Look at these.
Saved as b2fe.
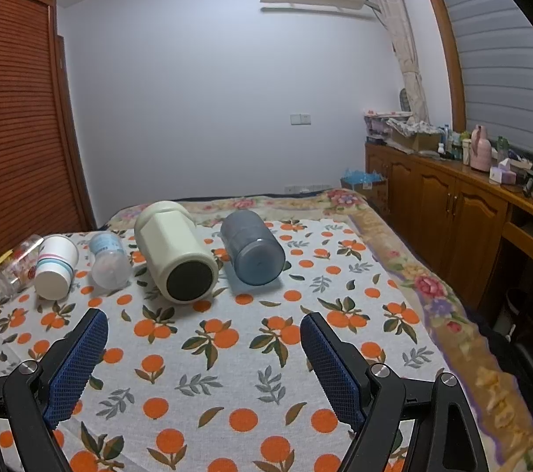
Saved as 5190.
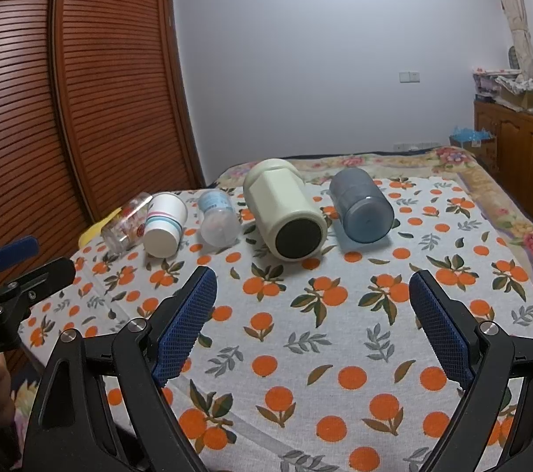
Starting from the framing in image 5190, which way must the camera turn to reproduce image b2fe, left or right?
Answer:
Right
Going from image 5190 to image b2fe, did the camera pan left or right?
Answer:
Right
